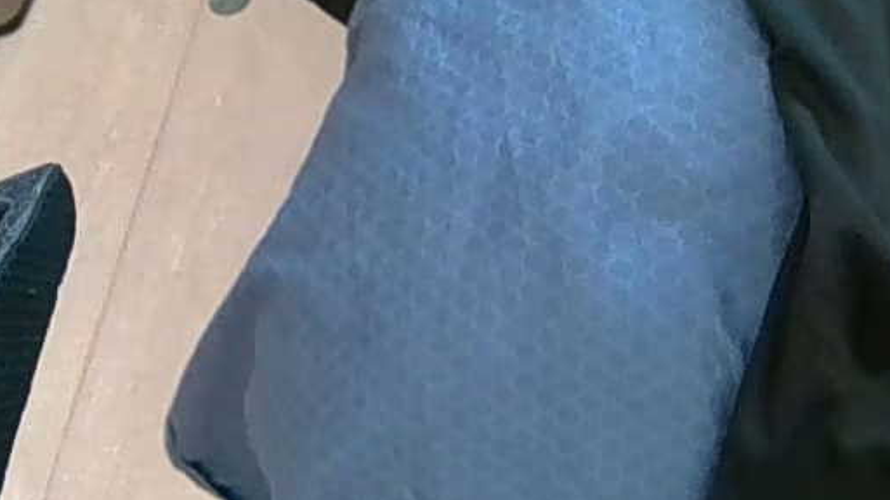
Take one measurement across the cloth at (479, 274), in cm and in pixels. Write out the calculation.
Physical size ≈ 16.2 cm
Endpoints: (255, 251), (764, 304)
Apparent size = √((764 - 255)² + (304 - 251)²) = 512 px
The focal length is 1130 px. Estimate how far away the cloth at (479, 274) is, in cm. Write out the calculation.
Depth = focal length × physical size / apparent size = 1130 × 16.2 / 512 = 35.8 cm
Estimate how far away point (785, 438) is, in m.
0.298
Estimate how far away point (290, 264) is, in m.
0.364
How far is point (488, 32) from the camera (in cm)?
36.5
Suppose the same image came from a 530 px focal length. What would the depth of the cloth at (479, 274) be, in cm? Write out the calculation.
Depth = focal length × physical size / apparent size = 530 × 16.2 / 512 = 16.8 cm
